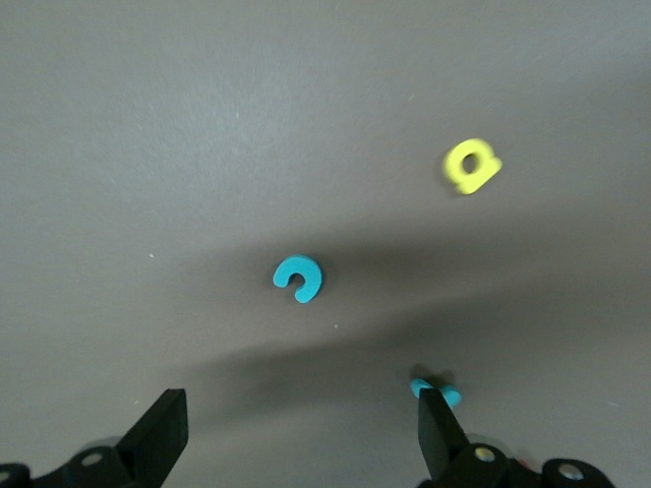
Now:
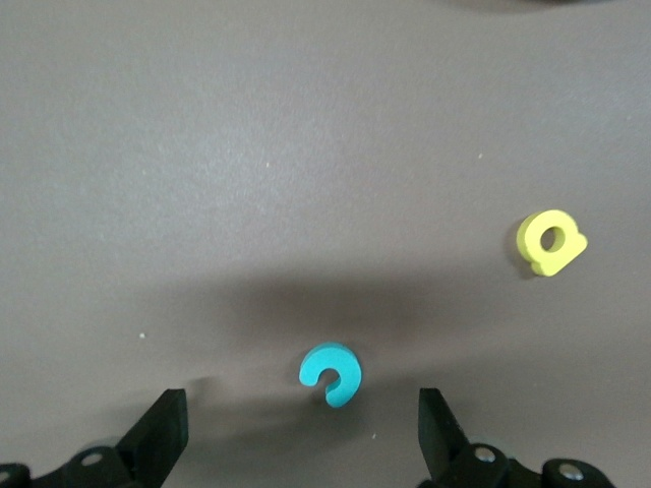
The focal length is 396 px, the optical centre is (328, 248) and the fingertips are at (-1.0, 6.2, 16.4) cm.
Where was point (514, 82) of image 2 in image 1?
[437, 31]
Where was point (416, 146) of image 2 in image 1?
[357, 93]
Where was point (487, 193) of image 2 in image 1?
[418, 128]
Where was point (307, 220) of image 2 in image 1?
[272, 157]
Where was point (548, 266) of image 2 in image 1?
[469, 186]
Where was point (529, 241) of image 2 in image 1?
[453, 167]
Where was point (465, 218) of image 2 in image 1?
[400, 150]
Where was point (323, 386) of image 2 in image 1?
[293, 288]
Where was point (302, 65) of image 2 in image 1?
[259, 29]
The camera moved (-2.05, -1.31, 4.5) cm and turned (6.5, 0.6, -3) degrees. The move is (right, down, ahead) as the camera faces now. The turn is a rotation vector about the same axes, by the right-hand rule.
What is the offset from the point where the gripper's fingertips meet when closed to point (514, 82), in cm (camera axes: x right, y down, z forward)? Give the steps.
Same point in image 1: (437, 31)
Lens distortion: small
Corrected for the turn = (437, 31) rotated by (-6.5, -0.6, 3) degrees = (436, 92)
Parallax in x = 436 − 514 = -78 px
Pixels from centre = 436 − 328 = 108 px
Depth = (focal length × move right − pixels from centre × move ahead) / parallax = (396 × (-2.05) − 108 × 4.5) / (-78) = (-811.8 − 486) / (-78) = -1297.8 / (-78) = 16.6 cm
Right of the camera = (x − centre x) × depth / focal length = (514 − 328) × 16.6 / 396 = 7.8 cm
Down from the camera = (y − centre y) × depth / focal length = (82 − 248) × 16.6 / 396 = -7.0 cm
From the fingertips = (right, down, depth) − fingertips = (7.8, -7.0, 16.6) − (-1.0, 6.2, 16.4) = (8.8, -13.2, 0.2) cm
Between the fingers? no
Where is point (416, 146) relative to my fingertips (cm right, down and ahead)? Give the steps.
Same point in image 1: (357, 93)
Lens distortion: small
Corrected for the turn = (357, 93) rotated by (-6.5, -0.6, 3) degrees = (358, 144)
Parallax in x = 358 − 416 = -58 px
Pixels from centre = 358 − 328 = 30 px
Depth = (focal length × move right − pixels from centre × move ahead) / parallax = (396 × (-2.05) − 30 × 4.5) / (-58) = (-811.8 − 135) / (-58) = -946.8 / (-58) = 16.3 cm
Right of the camera = (x − centre x) × depth / focal length = (416 − 328) × 16.3 / 396 = 3.6 cm
Down from the camera = (y − centre y) × depth / focal length = (146 − 248) × 16.3 / 396 = -4.2 cm
From the fingertips = (right, down, depth) − fingertips = (3.6, -4.2, 16.3) − (-1.0, 6.2, 16.4) = (4.6, -10.4, -0.1) cm
Between the fingers? no
